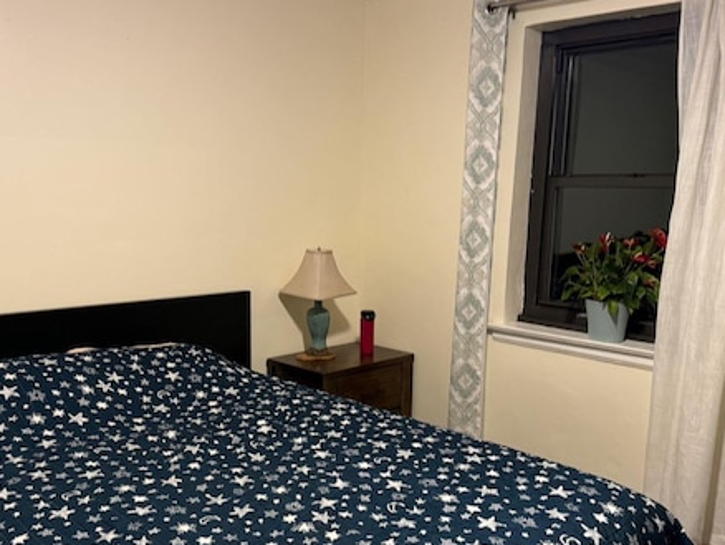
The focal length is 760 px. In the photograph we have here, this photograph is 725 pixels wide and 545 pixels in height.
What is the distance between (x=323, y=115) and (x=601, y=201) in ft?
4.28

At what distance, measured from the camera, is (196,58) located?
3.09 meters

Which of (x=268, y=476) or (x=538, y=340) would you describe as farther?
(x=538, y=340)

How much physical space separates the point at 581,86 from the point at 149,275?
1.96m

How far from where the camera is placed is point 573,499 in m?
1.88

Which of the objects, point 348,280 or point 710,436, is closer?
point 710,436

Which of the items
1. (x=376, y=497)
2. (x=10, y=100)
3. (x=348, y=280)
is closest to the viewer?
(x=376, y=497)

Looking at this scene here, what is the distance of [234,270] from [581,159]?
5.10 ft

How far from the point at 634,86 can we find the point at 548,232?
0.67 metres

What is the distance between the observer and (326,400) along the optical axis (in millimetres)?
2638

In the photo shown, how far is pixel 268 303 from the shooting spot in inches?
136

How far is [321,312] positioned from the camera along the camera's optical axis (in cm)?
342

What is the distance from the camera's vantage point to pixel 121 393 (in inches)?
98.0

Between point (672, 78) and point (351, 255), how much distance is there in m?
1.61

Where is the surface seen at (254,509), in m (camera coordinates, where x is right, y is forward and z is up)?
(-0.26, 1.79, -0.57)

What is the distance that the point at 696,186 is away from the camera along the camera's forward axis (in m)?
2.66

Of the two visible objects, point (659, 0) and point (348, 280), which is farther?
point (348, 280)

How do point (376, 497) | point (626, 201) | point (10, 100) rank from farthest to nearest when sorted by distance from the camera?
point (626, 201) → point (10, 100) → point (376, 497)

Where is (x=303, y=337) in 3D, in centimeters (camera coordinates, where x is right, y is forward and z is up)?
(-28, 361, -31)

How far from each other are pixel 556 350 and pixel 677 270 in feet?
2.03

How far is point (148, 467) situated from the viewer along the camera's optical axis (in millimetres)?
2016

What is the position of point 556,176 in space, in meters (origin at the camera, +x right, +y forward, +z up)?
(0.83, 3.32, 0.41)

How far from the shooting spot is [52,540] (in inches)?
62.3
